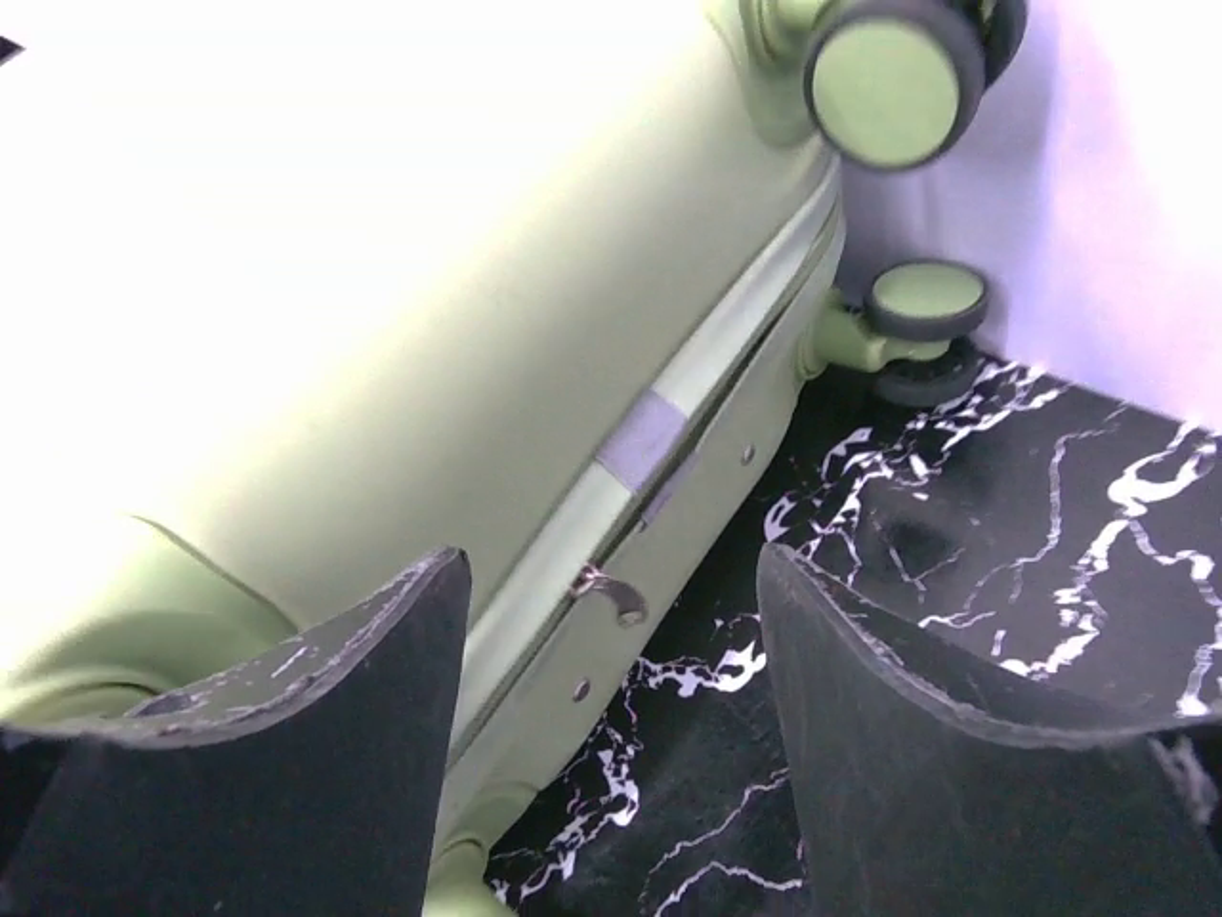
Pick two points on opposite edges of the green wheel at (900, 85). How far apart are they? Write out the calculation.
True size ≈ 5.3 cm
Endpoints: (804, 85), (984, 85)
Size in pixels = 984 − 804 = 180 px
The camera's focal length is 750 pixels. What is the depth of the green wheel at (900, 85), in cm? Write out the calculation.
Distance from the camera = focal length × true size ÷ size in pixels = 750 × 5.3 ÷ 180 = 22.1 cm
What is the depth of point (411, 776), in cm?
10.8
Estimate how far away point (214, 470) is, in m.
0.160
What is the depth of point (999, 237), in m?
0.331
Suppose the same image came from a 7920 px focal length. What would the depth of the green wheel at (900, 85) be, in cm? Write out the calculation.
Distance from the camera = focal length × true size ÷ size in pixels = 7920 × 5.3 ÷ 180 = 233.2 cm
